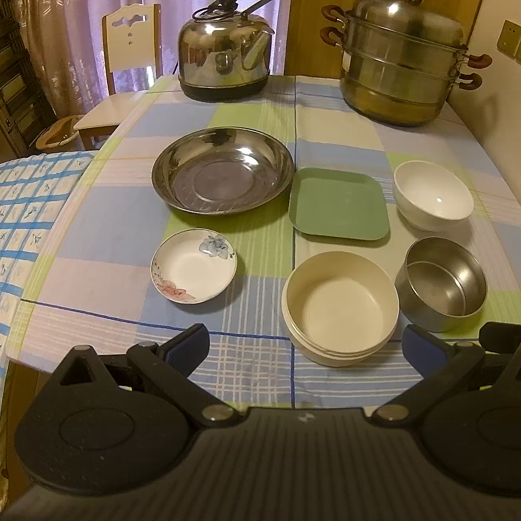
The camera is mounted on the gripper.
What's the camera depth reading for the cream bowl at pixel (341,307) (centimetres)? 33
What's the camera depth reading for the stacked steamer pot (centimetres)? 48
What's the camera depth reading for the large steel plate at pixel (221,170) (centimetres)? 45
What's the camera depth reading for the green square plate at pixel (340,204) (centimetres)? 43
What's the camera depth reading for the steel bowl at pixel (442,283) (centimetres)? 36
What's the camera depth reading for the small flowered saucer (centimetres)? 34
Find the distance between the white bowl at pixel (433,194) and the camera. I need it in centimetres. 42
